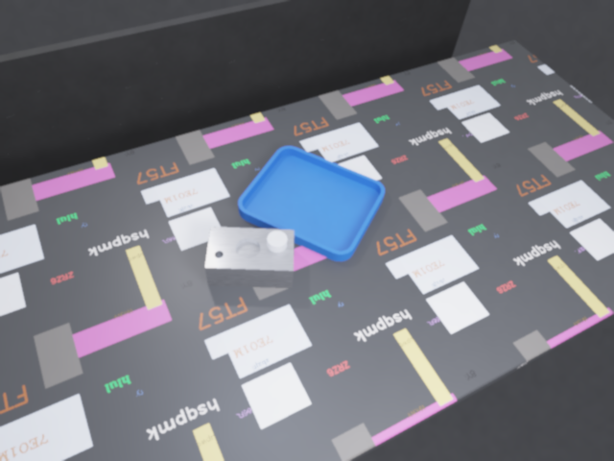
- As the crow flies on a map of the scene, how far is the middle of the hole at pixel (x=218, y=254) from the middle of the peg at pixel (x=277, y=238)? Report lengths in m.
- 0.087 meters
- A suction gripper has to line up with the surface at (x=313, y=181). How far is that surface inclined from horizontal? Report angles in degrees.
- 0°
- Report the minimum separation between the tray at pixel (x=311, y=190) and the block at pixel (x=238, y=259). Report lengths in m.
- 0.011 meters
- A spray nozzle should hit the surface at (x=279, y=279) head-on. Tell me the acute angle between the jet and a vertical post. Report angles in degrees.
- 90°
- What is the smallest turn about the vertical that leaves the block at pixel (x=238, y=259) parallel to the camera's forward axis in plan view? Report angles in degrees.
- 85°
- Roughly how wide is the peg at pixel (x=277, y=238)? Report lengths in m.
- 0.029 meters
